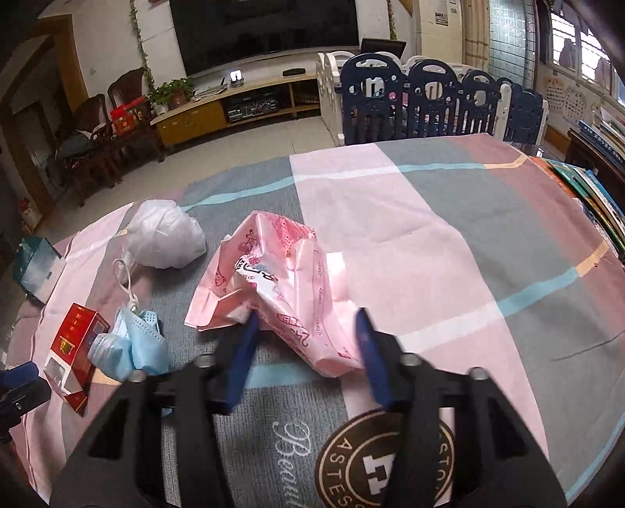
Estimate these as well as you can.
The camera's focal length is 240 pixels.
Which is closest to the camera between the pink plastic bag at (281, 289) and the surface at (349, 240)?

the pink plastic bag at (281, 289)

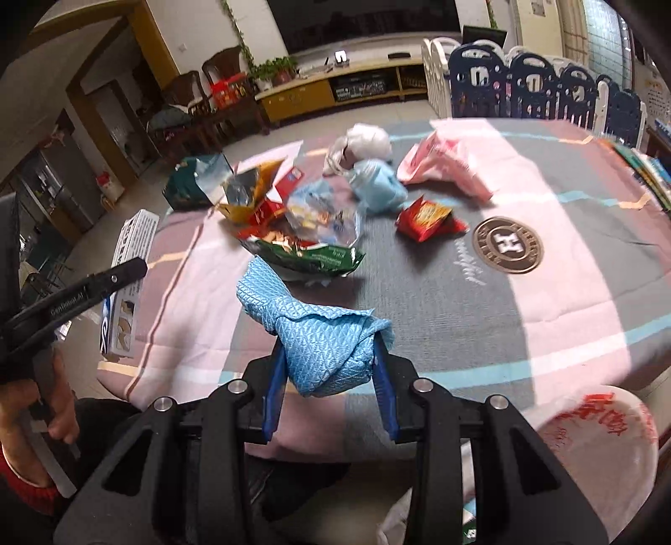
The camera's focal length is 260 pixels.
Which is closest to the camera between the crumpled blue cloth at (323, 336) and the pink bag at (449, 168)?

the crumpled blue cloth

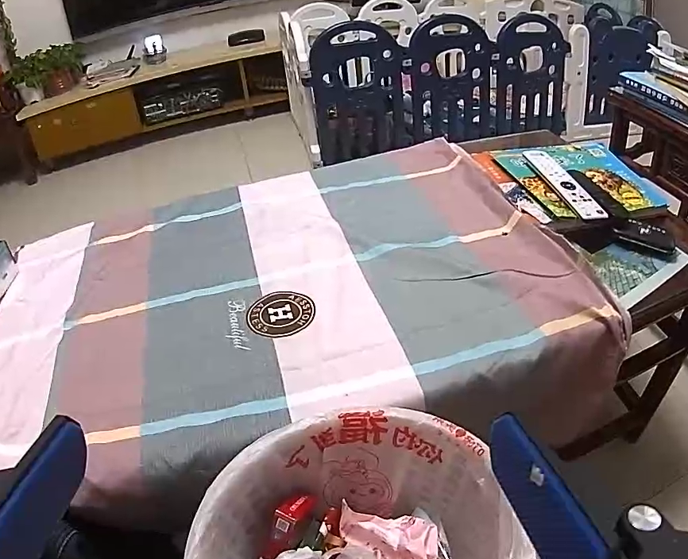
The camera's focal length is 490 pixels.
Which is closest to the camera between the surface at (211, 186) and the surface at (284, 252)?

the surface at (284, 252)

